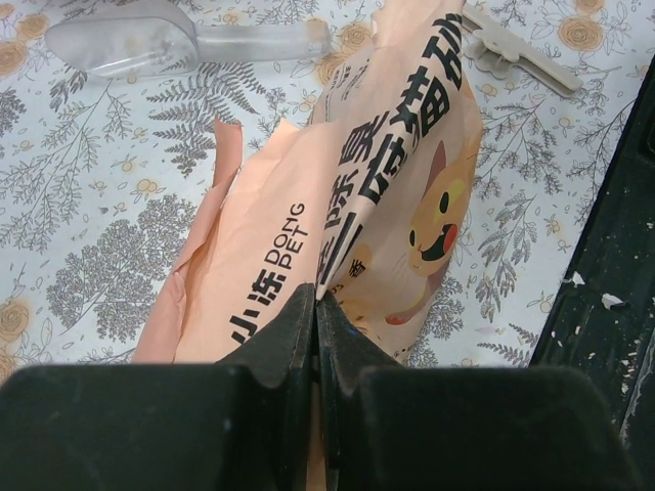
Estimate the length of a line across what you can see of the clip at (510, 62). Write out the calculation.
Real size ≈ 3.8 cm
Opposite edges: (500, 78), (525, 42)
Size in pixels = √((525 - 500)² + (78 - 42)²) = 44 px
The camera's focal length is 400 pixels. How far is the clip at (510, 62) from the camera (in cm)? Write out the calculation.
Depth = focal length · real size / size in pixels = 400 · 3.8 / 44 = 34.5 cm
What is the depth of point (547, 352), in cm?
28.3
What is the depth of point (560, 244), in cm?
30.3
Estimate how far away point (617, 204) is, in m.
0.314
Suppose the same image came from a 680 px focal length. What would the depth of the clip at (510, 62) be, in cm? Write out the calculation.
Depth = focal length · real size / size in pixels = 680 · 3.8 / 44 = 58.7 cm
